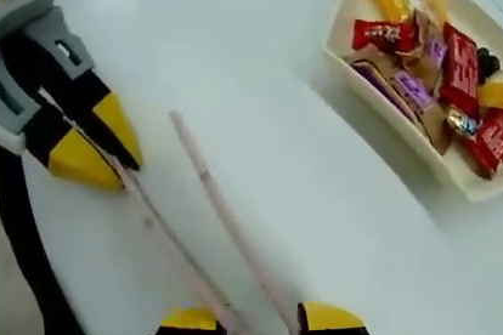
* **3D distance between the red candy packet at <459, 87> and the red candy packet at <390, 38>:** 5cm
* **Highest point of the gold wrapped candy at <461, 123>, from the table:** 2cm
